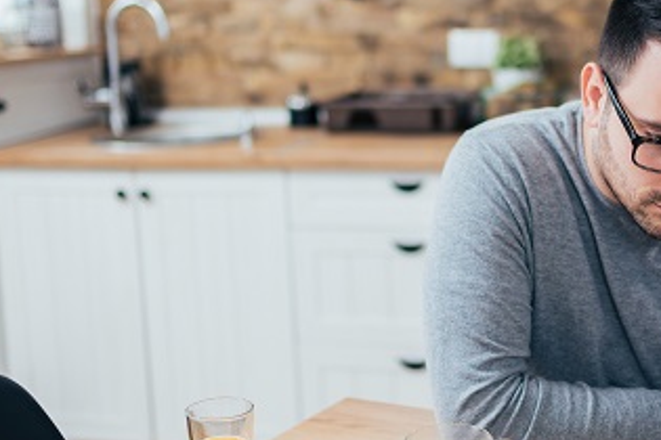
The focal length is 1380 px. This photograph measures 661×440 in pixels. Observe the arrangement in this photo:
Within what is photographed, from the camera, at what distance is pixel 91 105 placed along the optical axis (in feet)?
13.8

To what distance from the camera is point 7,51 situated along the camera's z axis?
406 centimetres

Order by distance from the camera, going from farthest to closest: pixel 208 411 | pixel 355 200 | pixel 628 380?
pixel 355 200, pixel 628 380, pixel 208 411

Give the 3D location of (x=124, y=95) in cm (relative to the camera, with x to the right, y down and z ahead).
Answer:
(-60, -37, 410)

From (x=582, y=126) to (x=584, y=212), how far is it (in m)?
0.12

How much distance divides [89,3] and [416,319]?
1.56 meters

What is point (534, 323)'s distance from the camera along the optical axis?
1.85 m

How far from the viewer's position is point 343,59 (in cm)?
403

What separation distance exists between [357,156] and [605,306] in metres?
1.56

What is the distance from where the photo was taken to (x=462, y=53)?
3.83 metres

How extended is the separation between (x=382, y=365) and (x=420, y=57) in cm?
98

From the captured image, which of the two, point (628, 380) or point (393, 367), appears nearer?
point (628, 380)

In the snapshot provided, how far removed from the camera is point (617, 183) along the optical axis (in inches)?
69.8

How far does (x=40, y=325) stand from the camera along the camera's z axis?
147 inches

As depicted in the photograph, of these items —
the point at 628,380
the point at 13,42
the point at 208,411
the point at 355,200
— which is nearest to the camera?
the point at 208,411

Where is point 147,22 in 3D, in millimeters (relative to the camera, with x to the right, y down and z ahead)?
(-549, -600, 4233)

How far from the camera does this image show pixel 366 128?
3.73 m

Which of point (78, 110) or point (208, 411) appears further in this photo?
point (78, 110)

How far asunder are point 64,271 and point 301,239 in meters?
0.66

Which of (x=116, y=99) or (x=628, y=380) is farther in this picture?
(x=116, y=99)

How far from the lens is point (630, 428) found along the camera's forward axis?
1.60 meters

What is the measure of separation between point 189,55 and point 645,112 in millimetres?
2693

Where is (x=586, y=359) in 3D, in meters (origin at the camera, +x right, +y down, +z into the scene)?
(0.35, 0.19, 1.85)
